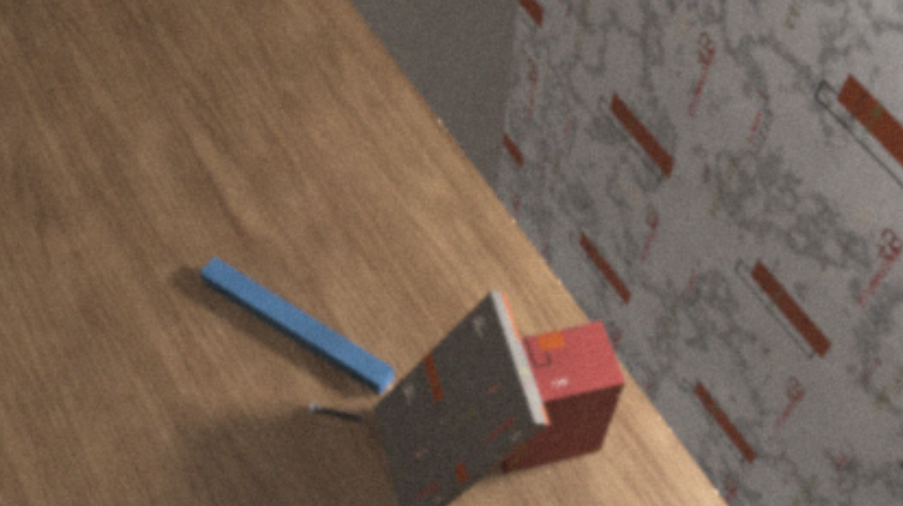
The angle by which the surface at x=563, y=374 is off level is 0 degrees.
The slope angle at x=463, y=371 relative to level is 57 degrees.
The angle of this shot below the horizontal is 55 degrees.
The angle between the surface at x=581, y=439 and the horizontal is 90 degrees.
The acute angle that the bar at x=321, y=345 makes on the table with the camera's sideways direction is 34 degrees.
